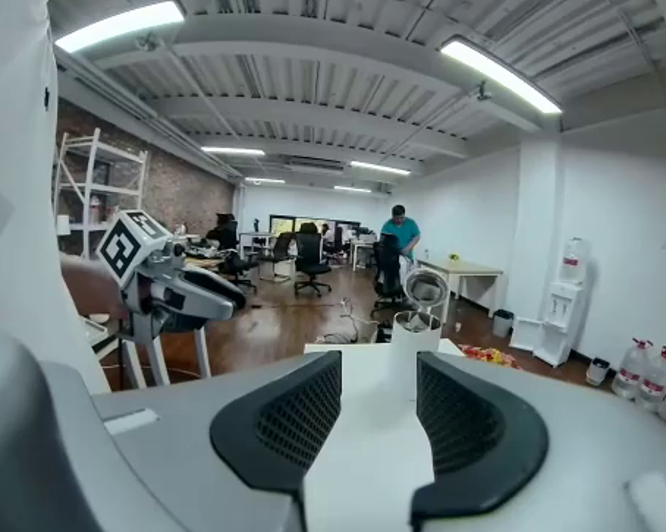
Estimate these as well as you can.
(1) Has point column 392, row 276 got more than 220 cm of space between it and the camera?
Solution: yes
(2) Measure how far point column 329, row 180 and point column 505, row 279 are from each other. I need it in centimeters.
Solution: I get 521.4 cm.
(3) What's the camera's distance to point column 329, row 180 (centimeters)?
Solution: Roughly 620.4 cm from the viewpoint.
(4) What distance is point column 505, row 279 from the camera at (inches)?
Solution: The camera is 102.7 in from point column 505, row 279.
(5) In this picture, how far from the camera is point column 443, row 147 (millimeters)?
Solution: Roughly 3189 mm from the viewpoint.
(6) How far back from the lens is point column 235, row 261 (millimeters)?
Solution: 3589 mm, roughly.
